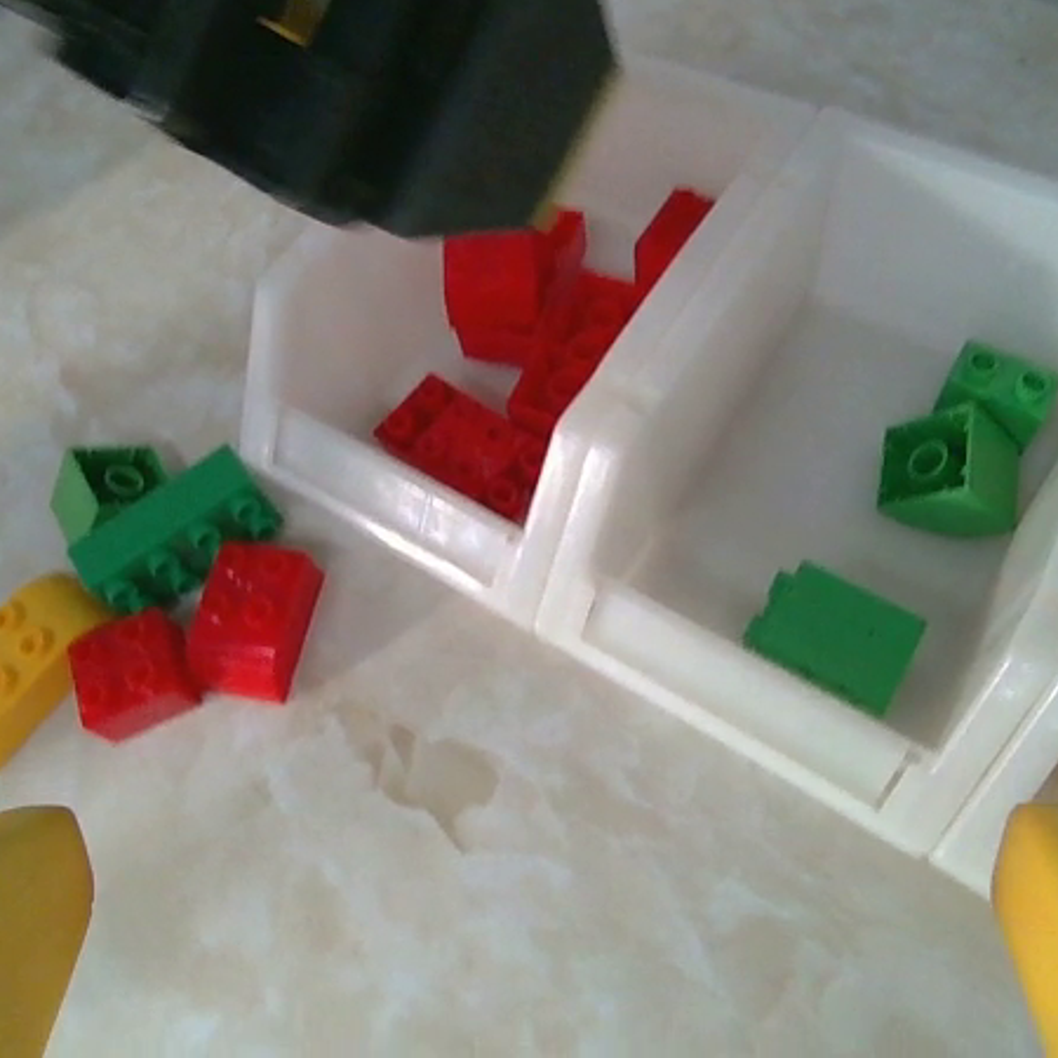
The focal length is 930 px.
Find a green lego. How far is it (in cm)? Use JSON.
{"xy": [824, 628], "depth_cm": 25.7}
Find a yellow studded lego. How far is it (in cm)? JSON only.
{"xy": [3, 680], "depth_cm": 29.5}
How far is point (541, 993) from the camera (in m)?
0.26
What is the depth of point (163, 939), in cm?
27.5
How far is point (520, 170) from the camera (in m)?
0.17
